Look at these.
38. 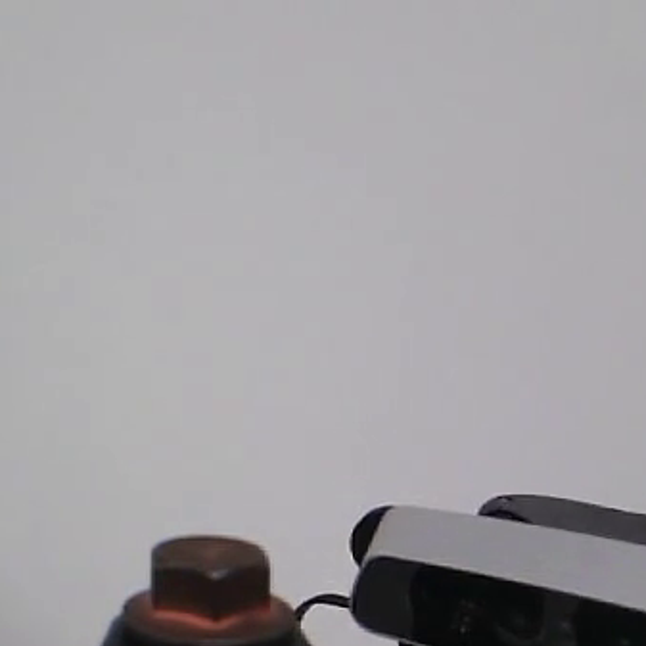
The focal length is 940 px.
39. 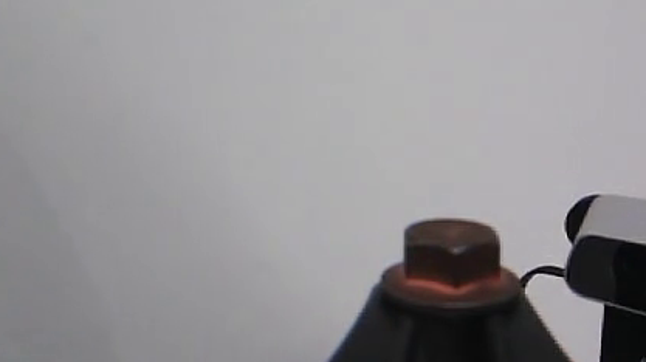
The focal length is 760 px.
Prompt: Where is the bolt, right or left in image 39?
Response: right

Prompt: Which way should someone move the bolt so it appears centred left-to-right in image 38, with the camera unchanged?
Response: right

